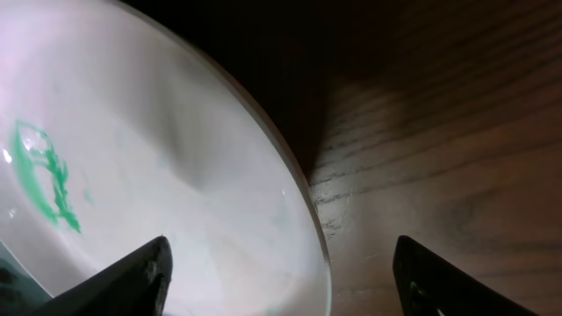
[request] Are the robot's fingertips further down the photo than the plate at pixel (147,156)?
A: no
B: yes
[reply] B: yes
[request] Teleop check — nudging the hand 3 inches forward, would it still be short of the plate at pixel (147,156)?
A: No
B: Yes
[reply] A: No
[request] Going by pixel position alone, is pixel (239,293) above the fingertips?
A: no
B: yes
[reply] A: no
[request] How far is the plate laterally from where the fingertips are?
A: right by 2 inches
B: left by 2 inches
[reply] B: left by 2 inches
